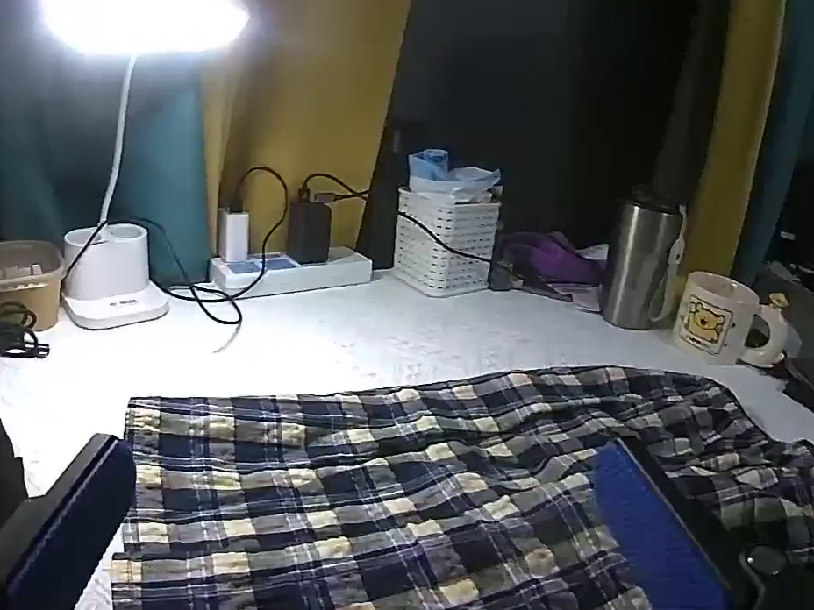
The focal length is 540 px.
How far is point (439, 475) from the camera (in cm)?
32.3
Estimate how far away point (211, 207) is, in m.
0.561
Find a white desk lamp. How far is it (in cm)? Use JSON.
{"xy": [100, 12], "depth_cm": 31.5}
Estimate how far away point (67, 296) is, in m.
0.482
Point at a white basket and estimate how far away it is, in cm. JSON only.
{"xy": [466, 226], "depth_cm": 61.3}
